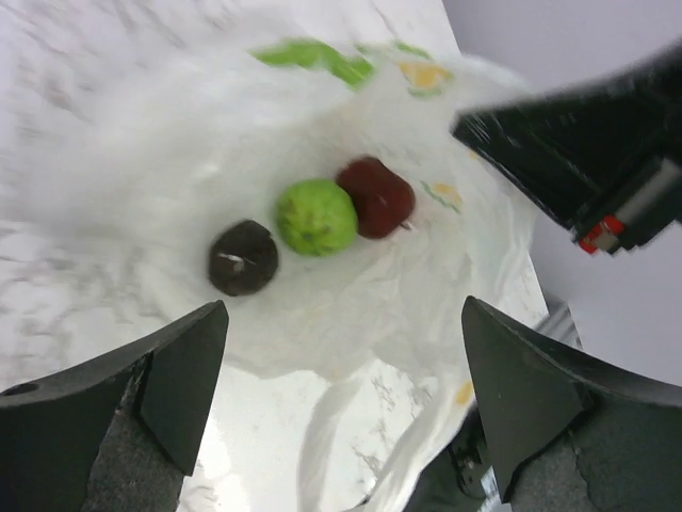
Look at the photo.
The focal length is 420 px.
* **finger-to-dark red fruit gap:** 10 inches
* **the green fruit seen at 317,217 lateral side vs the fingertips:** Left
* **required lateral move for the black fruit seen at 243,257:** Left
